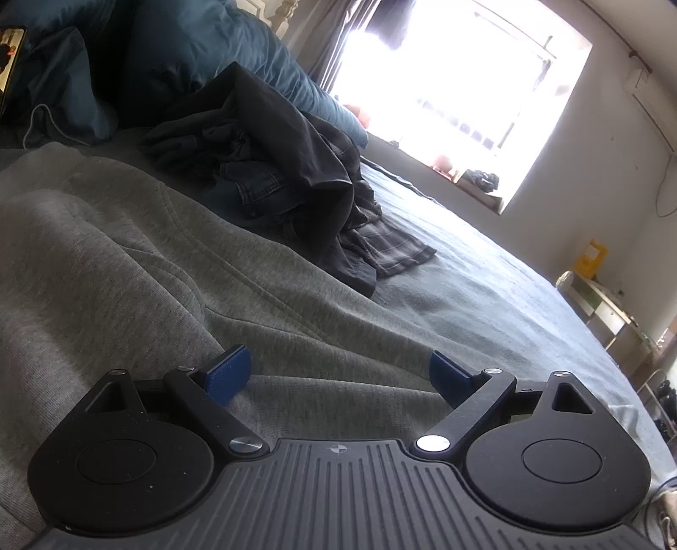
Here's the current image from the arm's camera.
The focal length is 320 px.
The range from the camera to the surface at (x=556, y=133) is 1.7 m.
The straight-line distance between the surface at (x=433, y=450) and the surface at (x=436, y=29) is 2.7 m.
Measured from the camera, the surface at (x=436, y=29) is 1.8 m away.
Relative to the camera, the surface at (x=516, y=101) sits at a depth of 2.1 m.
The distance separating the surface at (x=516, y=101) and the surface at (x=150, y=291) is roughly 2.9 m.
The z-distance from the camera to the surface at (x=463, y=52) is 1.9 m.
